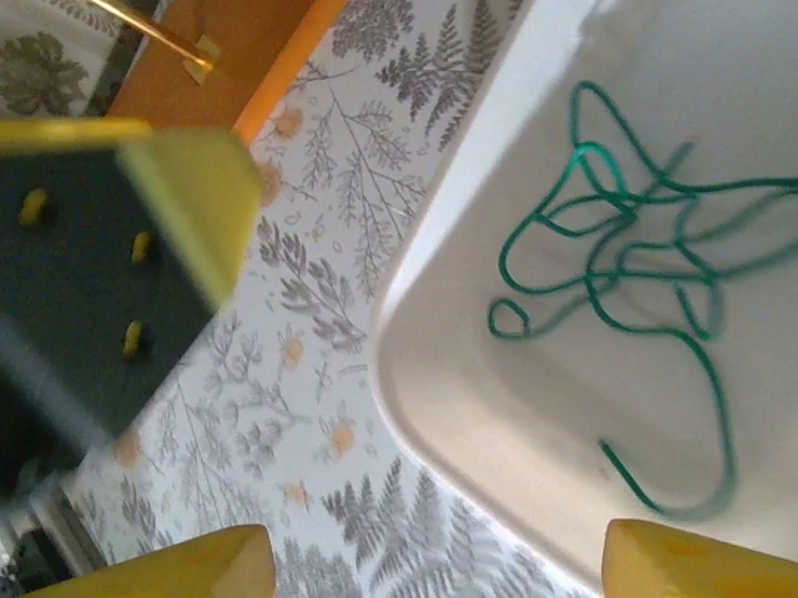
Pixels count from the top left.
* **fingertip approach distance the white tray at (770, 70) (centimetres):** 16.7
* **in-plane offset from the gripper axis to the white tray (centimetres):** right 12.9 and up 7.0
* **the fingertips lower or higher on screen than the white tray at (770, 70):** lower
